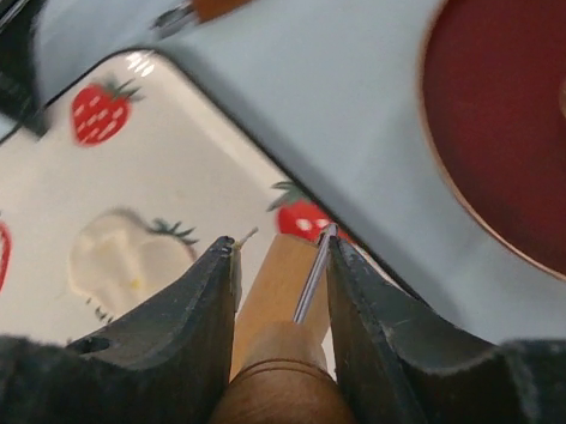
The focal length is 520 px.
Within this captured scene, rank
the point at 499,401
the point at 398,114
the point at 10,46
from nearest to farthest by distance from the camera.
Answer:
the point at 499,401 < the point at 10,46 < the point at 398,114

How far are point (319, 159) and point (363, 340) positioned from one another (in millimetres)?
316

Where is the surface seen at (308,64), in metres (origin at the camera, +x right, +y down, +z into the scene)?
(0.021, -0.121, 0.417)

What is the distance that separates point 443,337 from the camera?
7.8cm

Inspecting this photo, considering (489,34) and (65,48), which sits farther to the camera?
(65,48)

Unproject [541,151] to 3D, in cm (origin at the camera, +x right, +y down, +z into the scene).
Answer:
(19.1, -4.5, 37.8)

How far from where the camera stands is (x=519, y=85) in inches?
15.55

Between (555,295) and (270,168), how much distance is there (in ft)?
0.71

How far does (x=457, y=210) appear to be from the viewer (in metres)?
0.37

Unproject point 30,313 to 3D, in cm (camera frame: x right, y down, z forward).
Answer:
(-18.0, 7.2, 37.0)

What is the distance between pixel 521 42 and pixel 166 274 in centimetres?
33.0

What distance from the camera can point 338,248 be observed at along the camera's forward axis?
0.423 ft

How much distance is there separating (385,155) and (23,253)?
28.0 cm

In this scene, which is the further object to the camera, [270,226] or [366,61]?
[366,61]

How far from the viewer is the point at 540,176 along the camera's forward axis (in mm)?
372

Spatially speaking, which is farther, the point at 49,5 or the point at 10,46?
the point at 49,5

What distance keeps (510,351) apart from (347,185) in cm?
35.2

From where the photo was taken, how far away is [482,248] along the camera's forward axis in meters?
0.36

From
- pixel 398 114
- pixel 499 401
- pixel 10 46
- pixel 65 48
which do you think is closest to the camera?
pixel 499 401

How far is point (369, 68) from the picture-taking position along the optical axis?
1.351ft

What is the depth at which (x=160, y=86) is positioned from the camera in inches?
16.35

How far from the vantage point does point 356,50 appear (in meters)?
0.42
